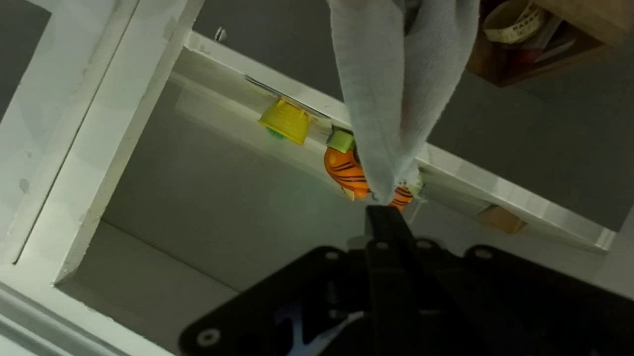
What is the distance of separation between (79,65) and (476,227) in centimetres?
66.1

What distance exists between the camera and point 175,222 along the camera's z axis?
0.765m

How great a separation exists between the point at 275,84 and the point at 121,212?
571 millimetres

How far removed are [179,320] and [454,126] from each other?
2.035 ft

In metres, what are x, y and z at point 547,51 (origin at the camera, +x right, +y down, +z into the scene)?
(0.280, -0.160, 0.448)

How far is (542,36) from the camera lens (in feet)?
1.480

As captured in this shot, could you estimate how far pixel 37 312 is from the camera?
1.179 ft

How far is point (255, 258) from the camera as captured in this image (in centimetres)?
75.7

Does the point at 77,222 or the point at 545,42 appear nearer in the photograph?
the point at 77,222

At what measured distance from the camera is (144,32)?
0.355 m

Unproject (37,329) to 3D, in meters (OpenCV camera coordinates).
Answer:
(-0.272, 0.144, 0.351)

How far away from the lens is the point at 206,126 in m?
0.765

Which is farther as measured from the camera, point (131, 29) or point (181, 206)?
point (181, 206)

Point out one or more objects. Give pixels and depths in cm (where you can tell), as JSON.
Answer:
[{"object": "brown box", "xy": [590, 22], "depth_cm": 32.8}, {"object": "orange toy", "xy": [342, 165], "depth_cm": 39.1}, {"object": "yellow cup", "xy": [286, 120], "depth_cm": 39.0}, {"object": "white cloth", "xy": [376, 74]}]

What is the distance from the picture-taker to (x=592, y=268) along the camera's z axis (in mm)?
360

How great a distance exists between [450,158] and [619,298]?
10.84 inches

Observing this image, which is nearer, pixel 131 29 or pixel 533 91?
pixel 131 29

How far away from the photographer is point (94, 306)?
0.365 m
